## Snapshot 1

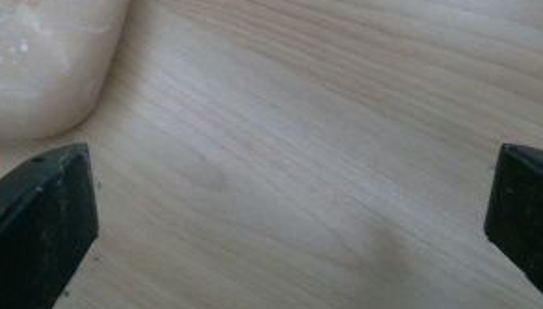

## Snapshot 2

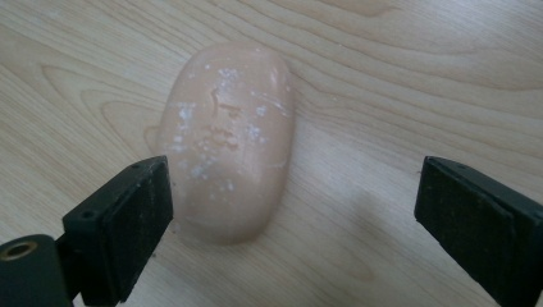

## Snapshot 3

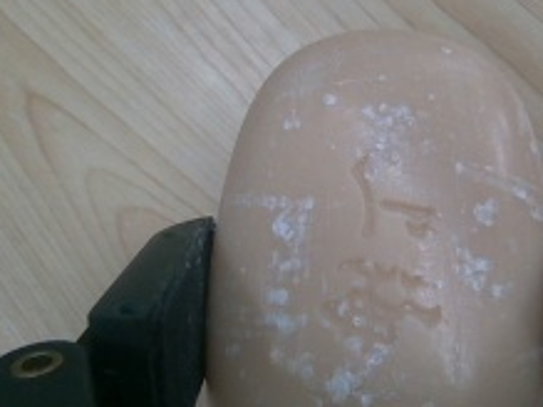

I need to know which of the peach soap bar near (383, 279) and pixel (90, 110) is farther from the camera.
pixel (90, 110)
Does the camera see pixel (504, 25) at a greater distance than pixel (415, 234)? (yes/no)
yes
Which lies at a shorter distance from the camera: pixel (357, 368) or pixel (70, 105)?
pixel (357, 368)
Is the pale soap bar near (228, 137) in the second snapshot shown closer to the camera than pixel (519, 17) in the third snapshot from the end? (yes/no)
yes
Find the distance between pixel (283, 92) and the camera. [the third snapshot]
around 0.082 meters
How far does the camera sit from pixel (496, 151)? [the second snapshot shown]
around 0.127 meters
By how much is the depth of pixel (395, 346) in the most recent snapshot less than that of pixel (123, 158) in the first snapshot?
0.065 meters
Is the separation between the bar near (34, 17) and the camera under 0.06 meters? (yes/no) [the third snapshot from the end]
no
